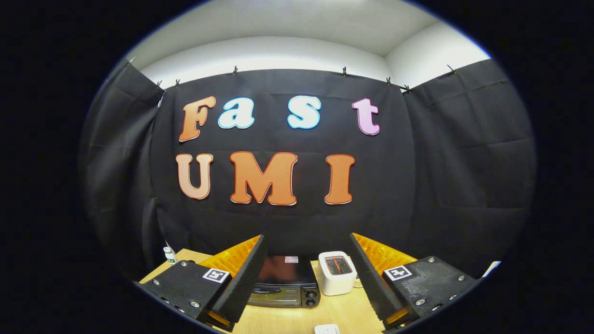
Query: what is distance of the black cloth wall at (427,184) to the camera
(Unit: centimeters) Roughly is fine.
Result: around 72 centimetres
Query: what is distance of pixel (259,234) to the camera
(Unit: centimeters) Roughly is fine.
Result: around 76 centimetres
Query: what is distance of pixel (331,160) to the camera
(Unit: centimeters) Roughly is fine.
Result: around 81 centimetres
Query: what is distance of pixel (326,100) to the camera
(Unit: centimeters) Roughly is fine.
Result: around 84 centimetres
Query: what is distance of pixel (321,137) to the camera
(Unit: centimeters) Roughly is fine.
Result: around 82 centimetres
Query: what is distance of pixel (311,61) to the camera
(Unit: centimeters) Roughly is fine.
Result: around 93 centimetres
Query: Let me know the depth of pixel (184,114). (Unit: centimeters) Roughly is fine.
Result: around 81 centimetres
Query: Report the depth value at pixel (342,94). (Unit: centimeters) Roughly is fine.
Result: around 85 centimetres
